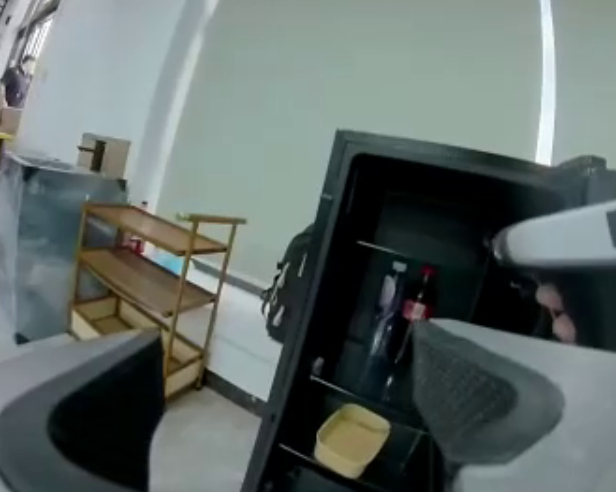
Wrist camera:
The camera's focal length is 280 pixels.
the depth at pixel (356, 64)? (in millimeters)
1080 mm
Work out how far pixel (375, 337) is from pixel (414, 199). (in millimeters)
351 mm
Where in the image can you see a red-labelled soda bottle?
(416, 307)
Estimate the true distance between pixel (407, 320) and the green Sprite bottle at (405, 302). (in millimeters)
This image doesn't seem to have a green Sprite bottle in it.
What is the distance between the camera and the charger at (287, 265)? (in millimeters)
I can't see the charger here.
